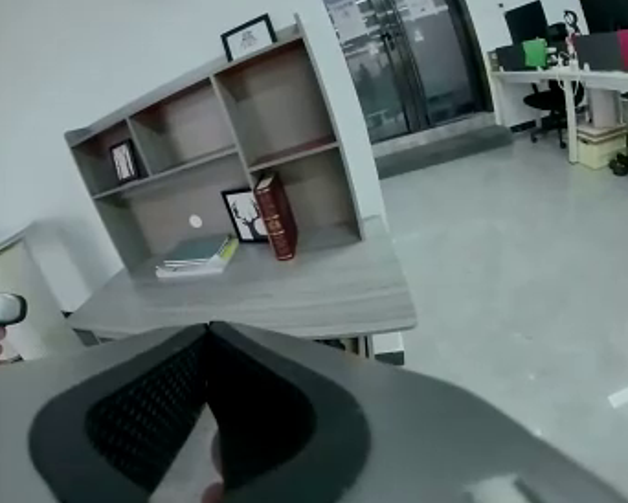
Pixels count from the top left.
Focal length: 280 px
Give me the range from the camera to the point at (406, 131).
A: 5.55 m
B: 1.28 m
C: 2.08 m
D: 3.40 m
D

I need to know: is the point at (458, 279) over 0.76 m from the camera?
A: No
B: Yes
B

Estimate the camera's range to the point at (94, 232).
A: 1.03 m
B: 1.61 m
C: 2.51 m
A

How far off is the point at (296, 228) from the point at (78, 294)?
A: 1.43 m
B: 3.02 m
A

In this image, which is closer: the point at (426, 263) or the point at (296, 228)?
A: the point at (426, 263)
B: the point at (296, 228)
B

I'd like the distance from the camera to the point at (70, 32).
A: 0.30 m
B: 0.54 m
B

